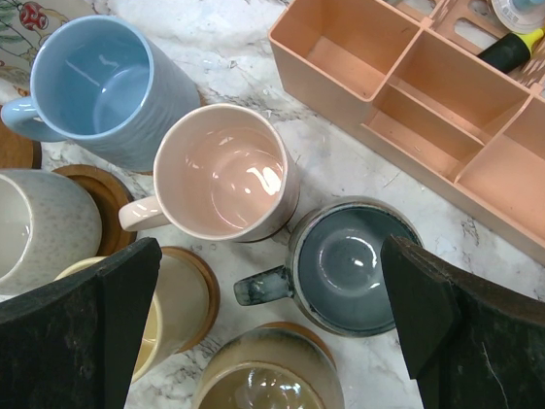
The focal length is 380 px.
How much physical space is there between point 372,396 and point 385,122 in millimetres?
223

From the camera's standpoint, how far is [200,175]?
29.4 cm

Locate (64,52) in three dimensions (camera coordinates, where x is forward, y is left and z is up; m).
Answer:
(0.280, 0.152, 0.111)

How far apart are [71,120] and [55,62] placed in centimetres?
4.2

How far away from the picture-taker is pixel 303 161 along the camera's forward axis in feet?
1.085

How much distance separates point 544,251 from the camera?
0.265 metres

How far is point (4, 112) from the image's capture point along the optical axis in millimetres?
278

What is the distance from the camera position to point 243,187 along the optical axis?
0.326 metres

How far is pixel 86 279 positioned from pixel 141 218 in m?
0.160

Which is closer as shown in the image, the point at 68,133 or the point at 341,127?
the point at 68,133

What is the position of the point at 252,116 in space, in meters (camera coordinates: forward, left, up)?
(0.244, 0.013, 0.056)

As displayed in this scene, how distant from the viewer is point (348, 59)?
33.1 cm

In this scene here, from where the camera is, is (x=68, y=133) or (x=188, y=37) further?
(x=188, y=37)

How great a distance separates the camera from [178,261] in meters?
0.304

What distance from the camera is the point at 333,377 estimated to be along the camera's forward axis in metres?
0.255

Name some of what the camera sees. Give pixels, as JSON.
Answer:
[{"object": "dark grey-teal cup", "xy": [356, 268]}, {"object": "peach desk organiser", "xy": [441, 108]}]

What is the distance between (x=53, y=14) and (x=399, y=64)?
10.34 inches

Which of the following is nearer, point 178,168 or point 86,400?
point 86,400
